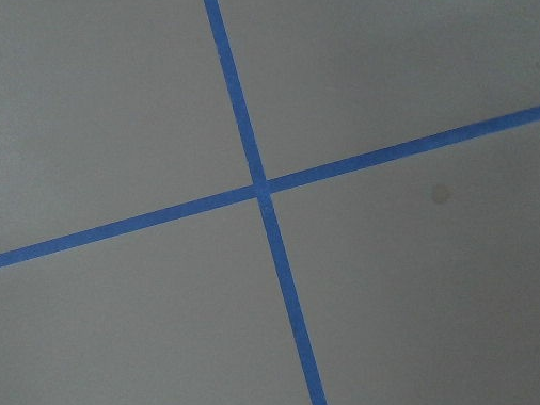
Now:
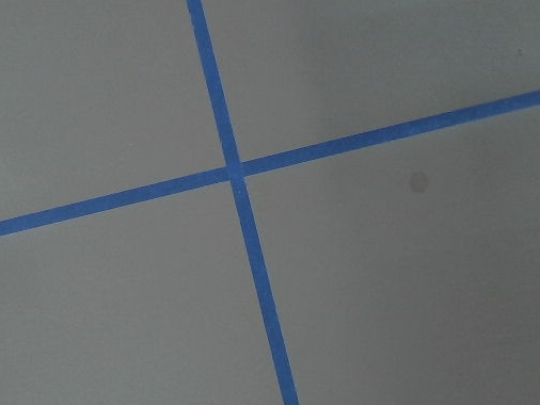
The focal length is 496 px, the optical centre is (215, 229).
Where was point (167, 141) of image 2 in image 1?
[197, 162]
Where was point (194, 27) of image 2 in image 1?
[221, 55]
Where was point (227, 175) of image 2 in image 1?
[254, 192]
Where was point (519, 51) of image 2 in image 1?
[537, 64]
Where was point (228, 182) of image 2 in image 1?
[255, 199]
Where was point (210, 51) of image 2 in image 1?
[236, 77]
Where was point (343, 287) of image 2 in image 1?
[368, 297]
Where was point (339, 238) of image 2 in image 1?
[364, 249]
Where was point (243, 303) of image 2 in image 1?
[273, 313]
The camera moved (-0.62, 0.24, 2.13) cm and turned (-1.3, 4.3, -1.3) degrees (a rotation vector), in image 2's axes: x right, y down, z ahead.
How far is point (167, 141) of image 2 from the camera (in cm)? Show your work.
Same point in image 1: (197, 162)
Lens distortion: small
With the camera's turn undone = (197, 162) rotated by (1.3, -4.3, 1.3) degrees = (161, 149)
Shift in y = 149 - 141 = 8 px, too small to triangulate
Estimated depth ~ 34.1 cm
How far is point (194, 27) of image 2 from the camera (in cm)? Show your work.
Same point in image 1: (221, 55)
Lens distortion: small
With the camera's turn undone = (221, 55) rotated by (1.3, -4.3, 1.3) degrees = (188, 42)
Shift in y = 42 - 27 = 15 px
Pixels from centre = 42 - 229 = -187 px
Depth = (focal length * move down - pixels from centre * move ahead) / shift = (496 * 0.24 - (-187) * 2.13) / 15 = (119.04 - (-398.31)) / 15 = 517.35 / 15 = 34.5 cm
